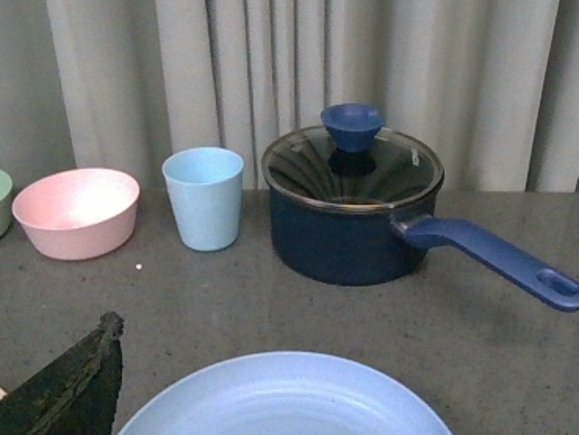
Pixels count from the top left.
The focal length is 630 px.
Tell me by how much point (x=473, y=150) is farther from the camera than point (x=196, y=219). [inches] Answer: about 5.0 inches
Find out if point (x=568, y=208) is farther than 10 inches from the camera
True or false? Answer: true
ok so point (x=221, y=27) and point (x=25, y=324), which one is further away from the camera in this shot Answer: point (x=221, y=27)
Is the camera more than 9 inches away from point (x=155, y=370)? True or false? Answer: true
